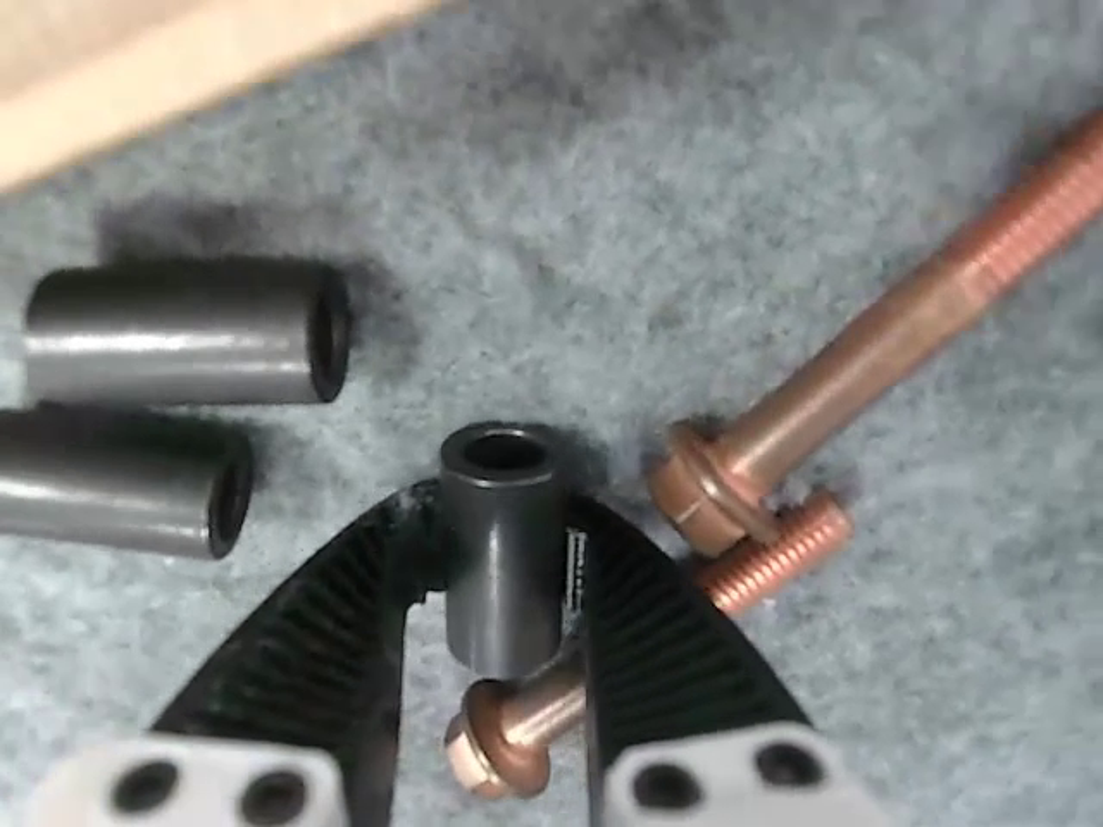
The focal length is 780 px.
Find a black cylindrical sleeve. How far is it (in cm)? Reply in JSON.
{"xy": [502, 550], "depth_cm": 9.9}
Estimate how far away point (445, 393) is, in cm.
10.6
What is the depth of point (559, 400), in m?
0.106
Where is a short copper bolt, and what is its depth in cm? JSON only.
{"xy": [498, 746], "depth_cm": 12.1}
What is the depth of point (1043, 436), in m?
0.105
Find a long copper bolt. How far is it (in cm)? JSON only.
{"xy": [864, 373], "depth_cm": 9.2}
